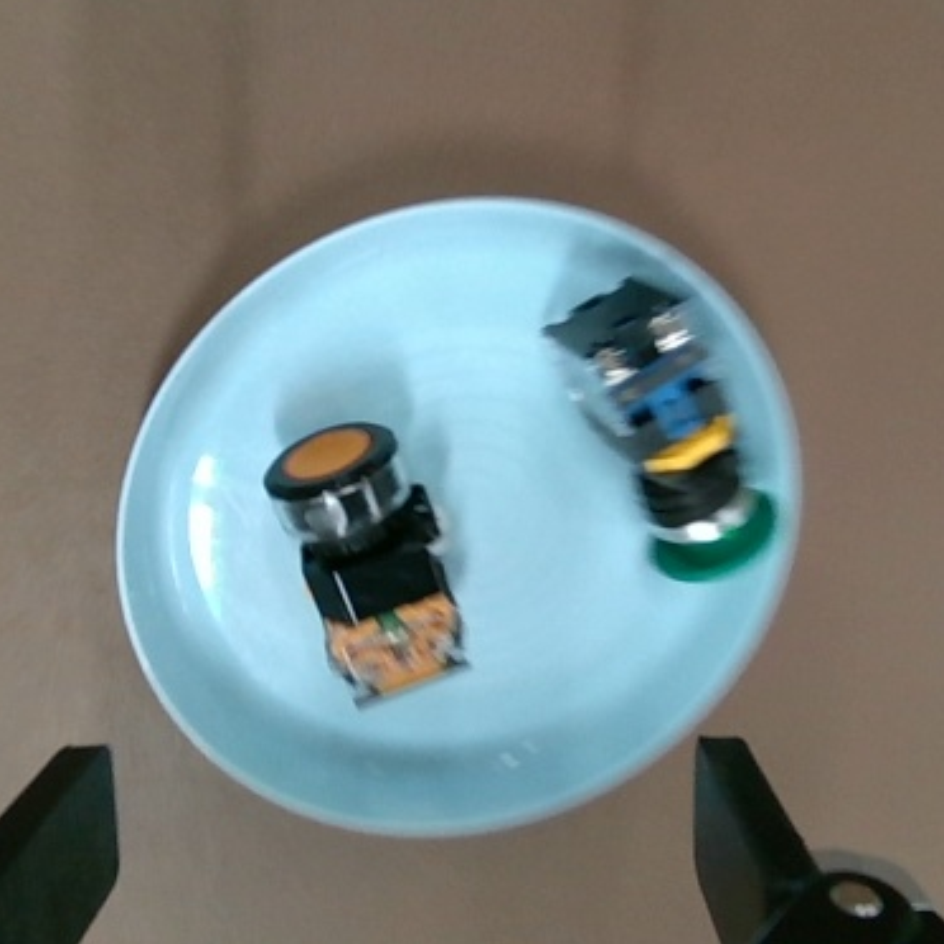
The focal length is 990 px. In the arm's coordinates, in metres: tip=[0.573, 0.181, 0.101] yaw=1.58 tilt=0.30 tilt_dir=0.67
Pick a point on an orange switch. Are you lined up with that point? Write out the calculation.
Orange switch: pixel (359, 544)
Spot straight below the gripper: (365, 537)
Error right in the image ≈ -0.002 m
Error up in the image ≈ -0.002 m
Image right, in the arm's axes = (cos(yaw), sin(yaw)) = (cos(1.58), sin(1.58)) = (-0.009, 1.000)
Image up, in the arm's axes = (-sin(yaw), cos(yaw)) = (-1.000, -0.009)
Move = error right × image right + error up × image up = -0.002 × (-0.009, 1.000) + (-0.002) × (-1.000, -0.009) = (0.002, -0.002) m
Goal = tip + move = (0.573, 0.181) + (0.002, -0.002) = (0.575, 0.179) m
Distance to move = √(0.002² + (-0.002)²) = 0.003 m
Lined up (within 0.02 m)? 0.003 < 0.02, so yes
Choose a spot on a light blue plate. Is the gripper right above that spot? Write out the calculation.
Light blue plate: pixel (516, 645)
Spot straight below the gripper: (365, 537)
Error right in the image ≈ 0.044 m
Error up in the image ≈ -0.057 m
Image right, in the arm's axes = (cos(yaw), sin(yaw)) = (cos(1.58), sin(1.58)) = (-0.009, 1.000)
Image up, in the arm's axes = (-sin(yaw), cos(yaw)) = (-1.000, -0.009)
Move = error right × image right + error up × image up = 0.044 × (-0.009, 1.000) + (-0.057) × (-1.000, -0.009) = (0.057, 0.045) m
Goal = tip + move = (0.573, 0.181) + (0.057, 0.045) = (0.630, 0.226) m
Distance to move = √(0.057² + 0.045²) = 0.073 m
Lined up (within 0.02 m)? 0.073 ≥ 0.02, so no
